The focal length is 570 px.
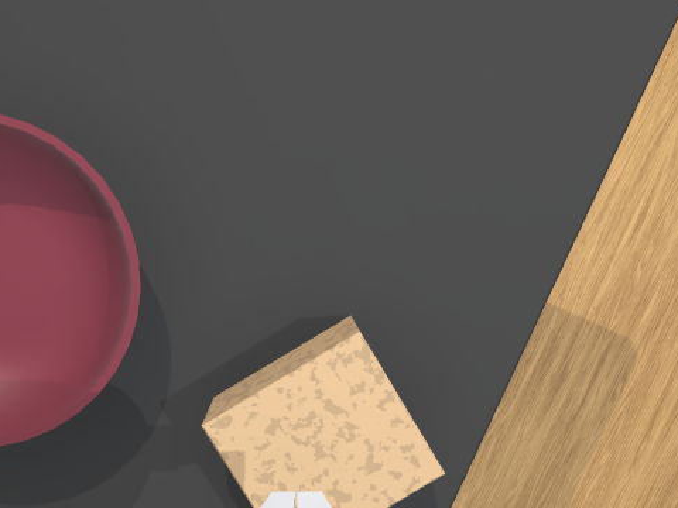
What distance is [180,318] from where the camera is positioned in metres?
0.228

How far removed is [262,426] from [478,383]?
0.094 meters

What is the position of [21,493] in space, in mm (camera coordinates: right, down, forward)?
(-130, 98, 228)

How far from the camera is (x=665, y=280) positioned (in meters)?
1.111

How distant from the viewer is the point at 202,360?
23.0cm

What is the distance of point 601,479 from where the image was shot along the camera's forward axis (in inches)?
44.37

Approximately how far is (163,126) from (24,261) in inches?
2.99

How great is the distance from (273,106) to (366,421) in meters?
0.126

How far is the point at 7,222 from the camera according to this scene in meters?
0.217

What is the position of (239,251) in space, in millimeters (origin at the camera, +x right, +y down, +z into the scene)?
(-40, -1, 229)

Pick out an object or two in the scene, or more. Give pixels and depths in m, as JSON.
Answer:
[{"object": "box", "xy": [322, 428], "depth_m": 0.201}]

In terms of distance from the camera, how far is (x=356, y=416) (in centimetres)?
20.2

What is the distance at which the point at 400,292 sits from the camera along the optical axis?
0.235 metres

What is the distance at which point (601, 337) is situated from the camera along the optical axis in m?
1.108

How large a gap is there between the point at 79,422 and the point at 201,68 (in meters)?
0.151
